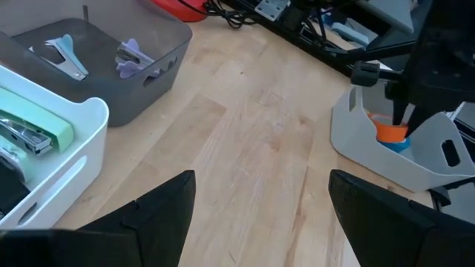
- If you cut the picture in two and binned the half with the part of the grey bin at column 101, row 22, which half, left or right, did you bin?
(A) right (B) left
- B
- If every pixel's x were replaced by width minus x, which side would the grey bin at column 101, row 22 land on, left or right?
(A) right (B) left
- A
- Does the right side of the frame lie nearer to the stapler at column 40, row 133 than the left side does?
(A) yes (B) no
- B
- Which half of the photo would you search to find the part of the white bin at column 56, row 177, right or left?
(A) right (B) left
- B
